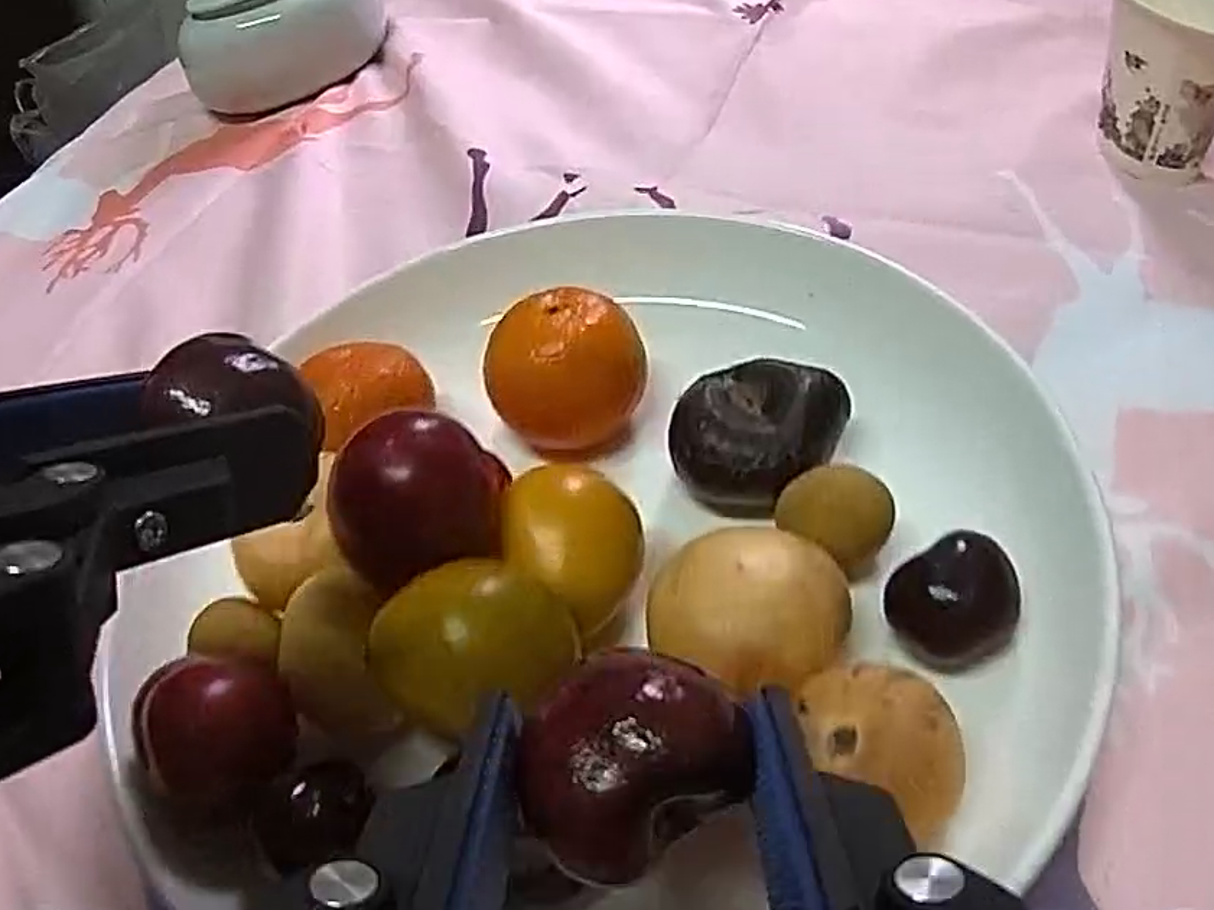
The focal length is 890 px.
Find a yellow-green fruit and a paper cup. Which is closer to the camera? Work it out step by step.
Yellow-green fruit: at (471, 631), depth: about 16.7 cm
Paper cup: at (1184, 38), depth: about 27.1 cm
Comparison: 16.7 < 27.1
Answer: yellow-green fruit
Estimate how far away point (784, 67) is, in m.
0.418
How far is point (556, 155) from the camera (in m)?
0.384
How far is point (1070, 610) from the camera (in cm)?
18.4
